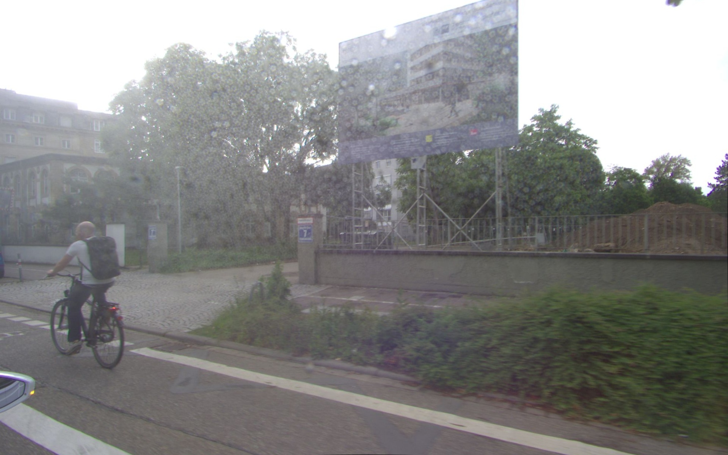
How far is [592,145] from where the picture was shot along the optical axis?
29208 millimetres

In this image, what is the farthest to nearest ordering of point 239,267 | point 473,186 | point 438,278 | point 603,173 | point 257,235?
1. point 603,173
2. point 257,235
3. point 473,186
4. point 239,267
5. point 438,278

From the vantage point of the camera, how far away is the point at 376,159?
10441 millimetres

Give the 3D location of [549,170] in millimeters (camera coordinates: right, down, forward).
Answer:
(14450, -4808, 29057)

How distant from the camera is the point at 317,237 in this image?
10.9 m

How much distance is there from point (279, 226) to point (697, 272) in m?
38.5

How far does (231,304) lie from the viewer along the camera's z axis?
8414 mm

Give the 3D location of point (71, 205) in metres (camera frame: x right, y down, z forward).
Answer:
(-21.02, -2.02, 26.71)

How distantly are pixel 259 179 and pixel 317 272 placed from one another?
11122 millimetres

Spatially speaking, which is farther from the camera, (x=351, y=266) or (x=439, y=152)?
(x=351, y=266)

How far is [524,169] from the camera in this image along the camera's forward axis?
3117cm

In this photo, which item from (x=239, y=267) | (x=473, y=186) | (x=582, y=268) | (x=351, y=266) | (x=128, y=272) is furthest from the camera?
(x=473, y=186)

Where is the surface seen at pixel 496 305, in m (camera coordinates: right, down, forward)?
(2.72, 1.39, 7.64)

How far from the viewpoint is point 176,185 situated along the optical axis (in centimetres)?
2279

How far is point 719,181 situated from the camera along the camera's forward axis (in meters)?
67.8

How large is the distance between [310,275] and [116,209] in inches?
922

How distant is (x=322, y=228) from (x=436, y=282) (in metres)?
3.81

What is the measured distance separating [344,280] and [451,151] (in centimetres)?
436

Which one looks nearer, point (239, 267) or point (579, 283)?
point (579, 283)

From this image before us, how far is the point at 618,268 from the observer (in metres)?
7.27

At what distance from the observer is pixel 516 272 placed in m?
8.18

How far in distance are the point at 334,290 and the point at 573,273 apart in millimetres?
5536

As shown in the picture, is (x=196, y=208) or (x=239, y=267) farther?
(x=196, y=208)
